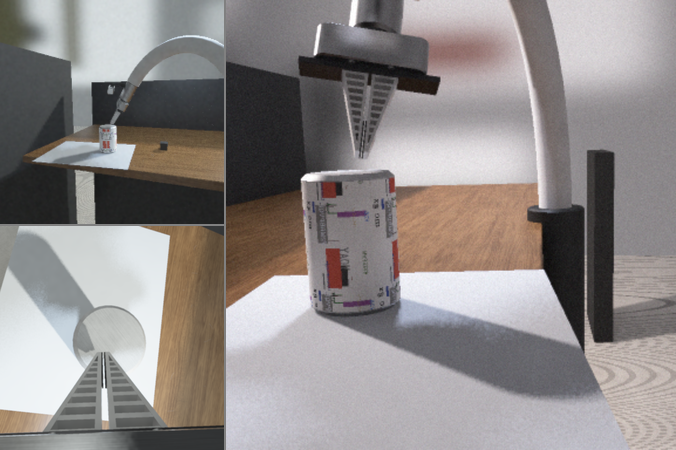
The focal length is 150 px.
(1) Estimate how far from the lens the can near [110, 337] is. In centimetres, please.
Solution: 14.6 centimeters
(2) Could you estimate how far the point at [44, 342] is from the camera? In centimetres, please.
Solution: 23.4 centimeters
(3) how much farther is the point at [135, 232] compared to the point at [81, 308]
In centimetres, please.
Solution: 4.5 centimeters
